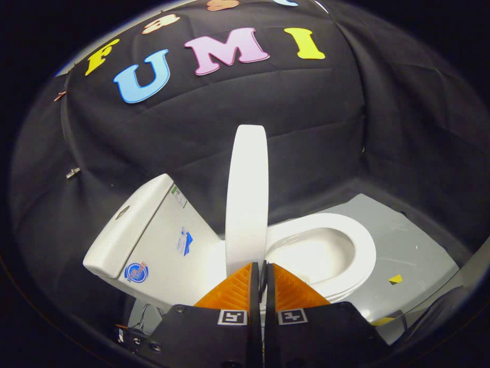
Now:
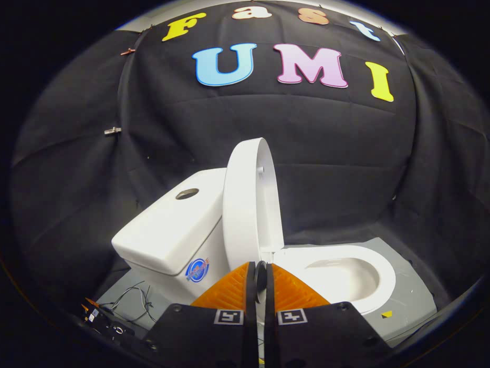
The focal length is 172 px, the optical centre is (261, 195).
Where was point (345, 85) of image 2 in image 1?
[267, 56]
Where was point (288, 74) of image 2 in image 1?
[204, 66]
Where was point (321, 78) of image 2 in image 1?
[239, 57]
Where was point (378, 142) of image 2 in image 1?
[321, 100]
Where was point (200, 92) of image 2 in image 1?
[130, 111]
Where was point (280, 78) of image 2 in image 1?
[198, 71]
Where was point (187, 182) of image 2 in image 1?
[129, 200]
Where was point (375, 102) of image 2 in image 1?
[305, 63]
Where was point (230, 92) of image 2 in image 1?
[156, 101]
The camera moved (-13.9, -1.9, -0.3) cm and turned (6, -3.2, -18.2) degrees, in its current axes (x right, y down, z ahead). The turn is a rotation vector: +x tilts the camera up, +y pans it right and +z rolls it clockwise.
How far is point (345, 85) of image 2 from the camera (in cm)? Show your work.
Same point in image 1: (267, 56)
Lens distortion: too large to triangulate
Estimated depth ≈ 58.4 cm
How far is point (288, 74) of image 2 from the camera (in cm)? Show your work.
Same point in image 1: (204, 66)
Lens distortion: too large to triangulate
Estimated depth ≈ 58.7 cm
